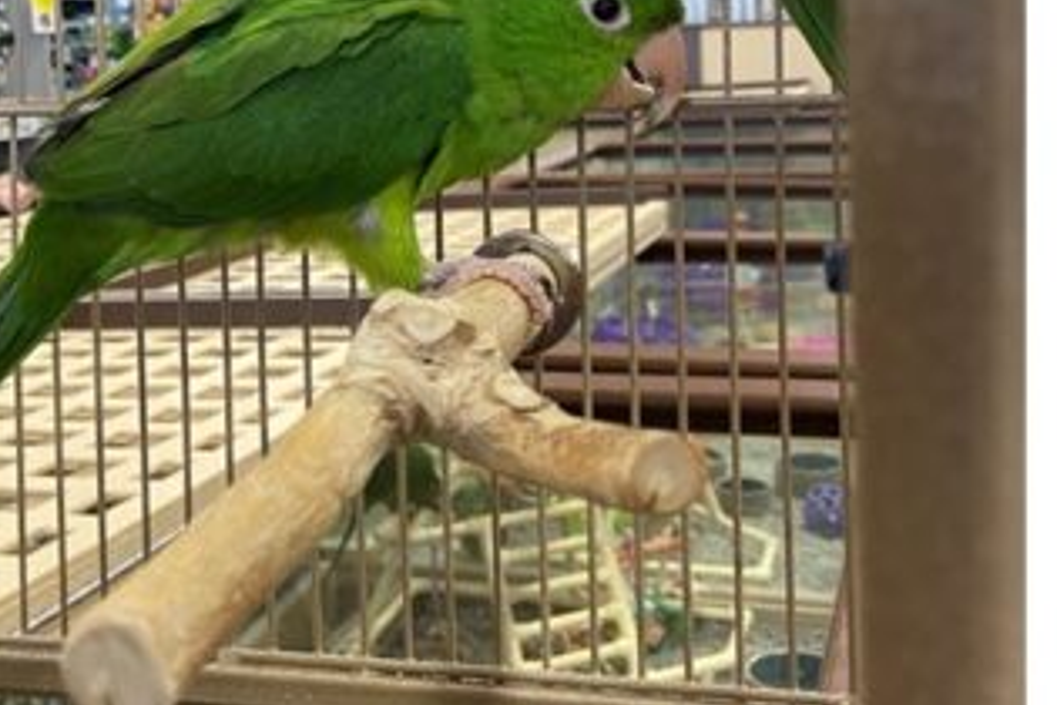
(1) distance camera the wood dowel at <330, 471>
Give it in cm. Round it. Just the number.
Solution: 55
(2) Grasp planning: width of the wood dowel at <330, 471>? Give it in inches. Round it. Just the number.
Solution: 1
